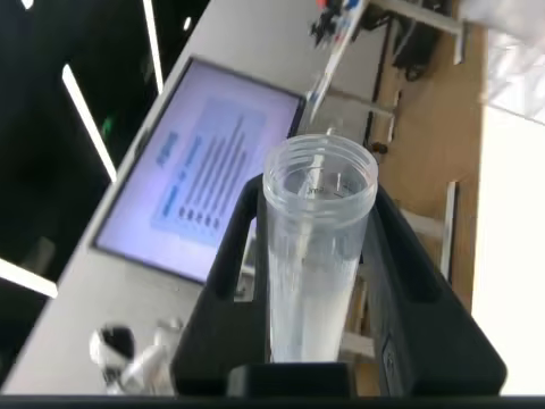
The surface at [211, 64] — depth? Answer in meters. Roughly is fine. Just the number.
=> 3.5
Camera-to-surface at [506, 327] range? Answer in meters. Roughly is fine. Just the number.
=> 0.3
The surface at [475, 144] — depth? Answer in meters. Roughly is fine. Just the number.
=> 1.8
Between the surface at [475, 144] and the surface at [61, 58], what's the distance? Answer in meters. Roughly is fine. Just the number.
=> 4.3
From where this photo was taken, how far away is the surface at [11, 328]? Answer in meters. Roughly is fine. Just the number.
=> 4.5
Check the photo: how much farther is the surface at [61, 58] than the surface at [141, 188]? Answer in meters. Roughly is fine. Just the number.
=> 1.1
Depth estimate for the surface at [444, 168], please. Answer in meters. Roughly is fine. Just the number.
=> 2.0
